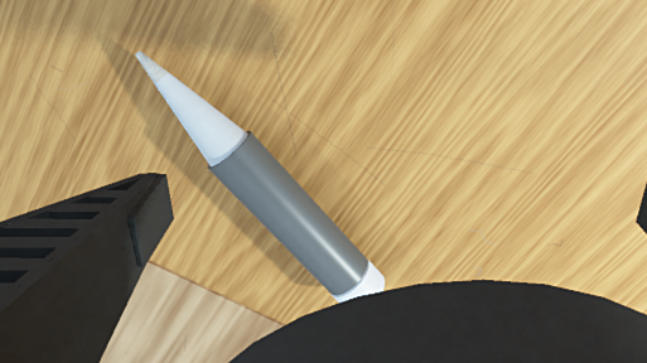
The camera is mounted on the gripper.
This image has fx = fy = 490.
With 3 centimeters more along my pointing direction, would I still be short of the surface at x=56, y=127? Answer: Yes
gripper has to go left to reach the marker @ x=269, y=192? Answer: Yes
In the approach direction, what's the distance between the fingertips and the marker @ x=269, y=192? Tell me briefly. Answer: Depth-wise, along the approach, the marker @ x=269, y=192 lies in front of the fingers by 48 millimeters.
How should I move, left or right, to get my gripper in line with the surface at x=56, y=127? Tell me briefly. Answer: To grasp the surface at x=56, y=127, the jaws have to slide left.
